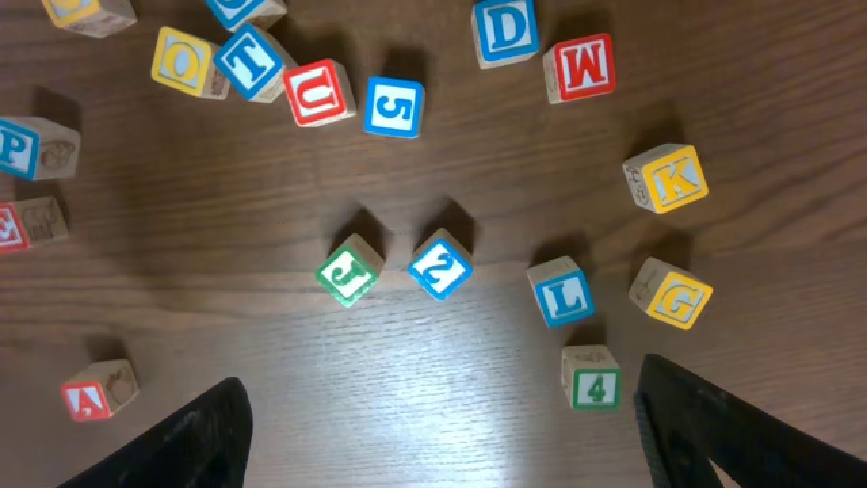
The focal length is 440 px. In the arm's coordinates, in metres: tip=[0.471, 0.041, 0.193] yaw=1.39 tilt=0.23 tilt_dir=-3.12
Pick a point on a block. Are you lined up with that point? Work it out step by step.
Block: at (664, 171)
Where the gripper would land: (444, 242)
Gap right in the image ~ 0.122 m
Gap up in the image ~ 0.043 m
Image right, in the arm's axes = (cos(yaw), sin(yaw)) = (cos(1.39), sin(1.39)) = (0.180, 0.984)
Image up, in the arm's axes = (-sin(yaw), cos(yaw)) = (-0.984, 0.180)
Move = gap right * image right + gap up * image up = 0.122 * (0.180, 0.984) + 0.043 * (-0.984, 0.180) = (-0.020, 0.128) m
Target = tip + move = (0.471, 0.041) + (-0.020, 0.128) = (0.451, 0.169) m
Distance to move = sqrt((-0.020)**2 + 0.128**2) = 0.130 m
Lined up (within 0.02 m)? 0.130 >= 0.02, so no
